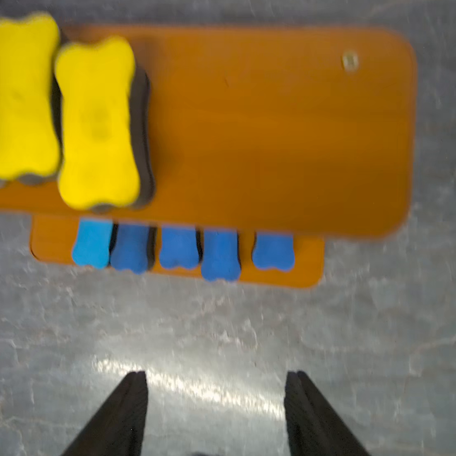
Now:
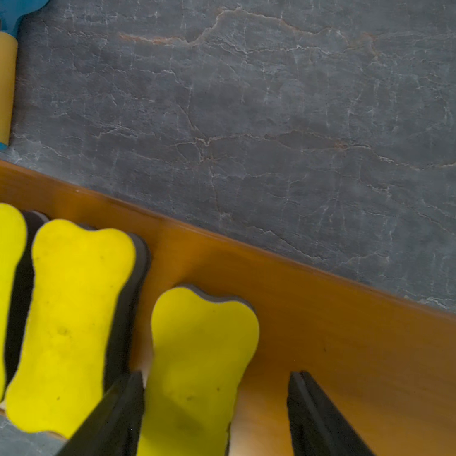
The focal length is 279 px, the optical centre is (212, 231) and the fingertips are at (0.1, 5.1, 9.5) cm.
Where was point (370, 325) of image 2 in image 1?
[256, 55]
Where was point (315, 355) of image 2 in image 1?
[219, 91]
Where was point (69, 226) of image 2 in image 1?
[7, 23]
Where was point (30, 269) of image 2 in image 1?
out of view
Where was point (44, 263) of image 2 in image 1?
out of view
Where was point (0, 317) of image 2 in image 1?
out of view
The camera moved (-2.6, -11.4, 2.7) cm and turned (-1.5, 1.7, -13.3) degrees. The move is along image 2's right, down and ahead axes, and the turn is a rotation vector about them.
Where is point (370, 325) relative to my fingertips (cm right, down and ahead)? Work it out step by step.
Match in image 1: (256, 55)
Lens distortion: small, but non-square pixels can throw off triangulation
Estimated depth ≈ 11.1 cm
Right of the camera ≈ 6.3 cm
Down from the camera ≈ 3.5 cm
Offset = (right, down, depth) - fingertips = (6.3, 3.5, 11.1) - (0.1, 5.1, 9.5) = (6.2, -1.6, 1.6) cm
Would closing now pinch that exact spot? no
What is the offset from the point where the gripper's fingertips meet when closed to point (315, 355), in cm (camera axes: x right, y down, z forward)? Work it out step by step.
Match in image 1: (219, 91)
Lens distortion: small
Corrected for the turn = (219, 91) rotated by (1.5, -1.7, 13.3) degrees = (244, 87)
Disparity in y = 87 - 355 = -268 px
Pixels from centre = 87 - 231 = -144 px
Depth = (focal length × move down - pixels from centre × move ahead) / disparity = (279 × (-11.4) - (-144) × 2.7) / (-268) = (-3180.6 - (-388.8)) / (-268) = -2791.8 / (-268) = 10.4 cm
Right of the camera ≈ 3.8 cm
Down from the camera ≈ 4.3 cm
Offset = (right, down, depth) - fingertips = (3.8, 4.3, 10.4) - (0.1, 5.1, 9.5) = (3.7, -0.8, 0.9) cm
Would closing now pinch that exact spot? maybe
